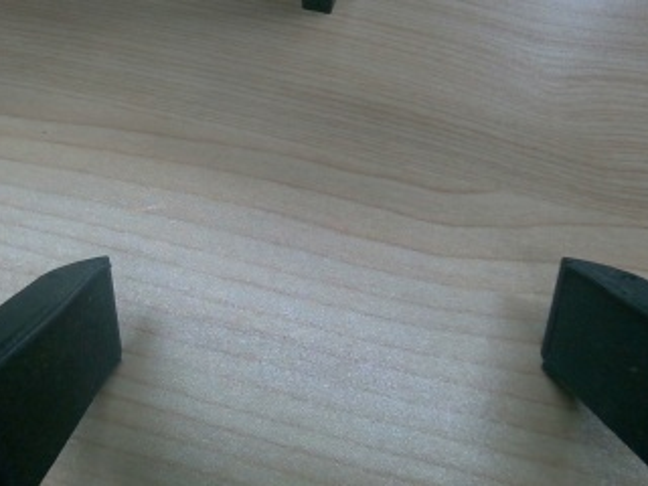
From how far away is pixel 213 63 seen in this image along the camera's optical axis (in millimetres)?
130

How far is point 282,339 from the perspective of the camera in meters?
0.094

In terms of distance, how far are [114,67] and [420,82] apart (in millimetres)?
91

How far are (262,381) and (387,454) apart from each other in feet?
0.092

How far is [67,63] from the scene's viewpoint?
0.417 feet

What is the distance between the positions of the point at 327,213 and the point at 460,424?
5.4 cm

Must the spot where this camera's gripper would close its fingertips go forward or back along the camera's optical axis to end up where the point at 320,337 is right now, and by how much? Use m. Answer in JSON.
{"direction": "back", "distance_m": 0.018}

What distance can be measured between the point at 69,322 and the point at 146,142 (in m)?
0.067

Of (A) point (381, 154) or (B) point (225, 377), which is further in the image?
(A) point (381, 154)

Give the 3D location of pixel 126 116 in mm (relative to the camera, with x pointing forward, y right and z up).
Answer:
(119, -55, 36)

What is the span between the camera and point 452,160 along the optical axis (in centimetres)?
11.8

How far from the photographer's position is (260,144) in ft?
0.384

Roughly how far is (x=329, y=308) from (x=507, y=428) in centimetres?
4.2

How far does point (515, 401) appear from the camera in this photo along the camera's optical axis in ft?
0.301

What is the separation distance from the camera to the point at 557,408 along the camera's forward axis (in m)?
0.092

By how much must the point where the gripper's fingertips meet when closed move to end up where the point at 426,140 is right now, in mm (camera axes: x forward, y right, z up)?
(8, 27, 34)

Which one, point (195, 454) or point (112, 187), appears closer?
point (195, 454)

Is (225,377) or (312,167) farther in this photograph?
(312,167)

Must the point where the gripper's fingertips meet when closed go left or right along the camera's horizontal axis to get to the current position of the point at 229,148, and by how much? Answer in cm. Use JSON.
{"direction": "left", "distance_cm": 2.5}

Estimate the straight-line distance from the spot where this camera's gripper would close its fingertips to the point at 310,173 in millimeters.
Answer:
25

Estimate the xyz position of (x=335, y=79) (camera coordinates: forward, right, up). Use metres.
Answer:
(0.129, 0.003, 0.048)

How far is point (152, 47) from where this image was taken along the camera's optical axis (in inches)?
5.19

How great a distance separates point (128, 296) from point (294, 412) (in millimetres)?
45

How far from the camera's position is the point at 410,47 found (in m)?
0.137

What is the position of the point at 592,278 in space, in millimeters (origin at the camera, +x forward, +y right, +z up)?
(75, 44, -6)
